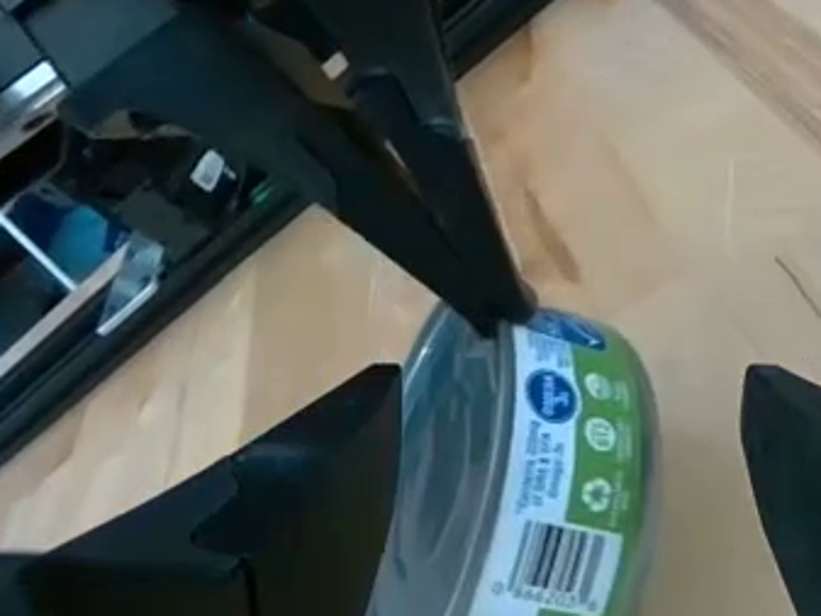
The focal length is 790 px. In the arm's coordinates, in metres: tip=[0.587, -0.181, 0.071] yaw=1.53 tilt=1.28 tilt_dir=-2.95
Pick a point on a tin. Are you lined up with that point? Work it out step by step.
Tin: at (539, 485)
Going straight down, the gripper lands at: (800, 592)
Error right in the picture ≈ -0.020 m
Error up in the picture ≈ 0.003 m
Picture right, in the arm's axes = (cos(yaw), sin(yaw)) = (cos(1.53), sin(1.53)) = (0.041, 0.999)
Picture up, in the arm's axes = (-sin(yaw), cos(yaw)) = (-0.999, 0.041)
Move = error right * picture right + error up * picture up = -0.020 * (0.041, 0.999) + 0.003 * (-0.999, 0.041) = (-0.004, -0.020) m
Target = tip + move = (0.587, -0.181) + (-0.004, -0.020) = (0.583, -0.201) m
Length of the move = sqrt((-0.004)^2 + (-0.020)^2) = 0.02040 m
Lined up (within 0.02 m)? 0.02040 >= 0.02, so no
